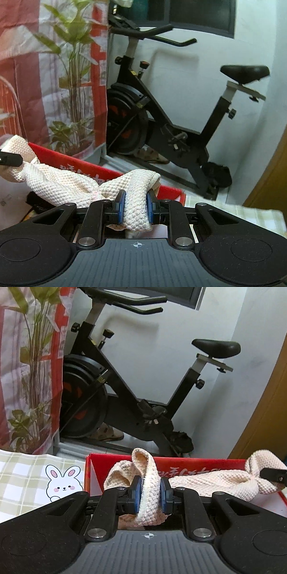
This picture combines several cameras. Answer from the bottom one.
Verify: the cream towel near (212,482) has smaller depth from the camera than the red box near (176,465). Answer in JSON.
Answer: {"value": true}
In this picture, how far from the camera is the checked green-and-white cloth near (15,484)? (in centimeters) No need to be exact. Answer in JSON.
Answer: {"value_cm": 27}
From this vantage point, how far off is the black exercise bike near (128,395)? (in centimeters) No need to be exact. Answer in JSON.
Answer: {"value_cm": 93}
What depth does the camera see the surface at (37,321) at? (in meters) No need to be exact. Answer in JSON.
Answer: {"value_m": 0.44}
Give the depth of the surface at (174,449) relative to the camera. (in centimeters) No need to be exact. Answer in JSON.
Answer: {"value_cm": 118}
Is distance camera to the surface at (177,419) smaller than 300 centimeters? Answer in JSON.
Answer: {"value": true}
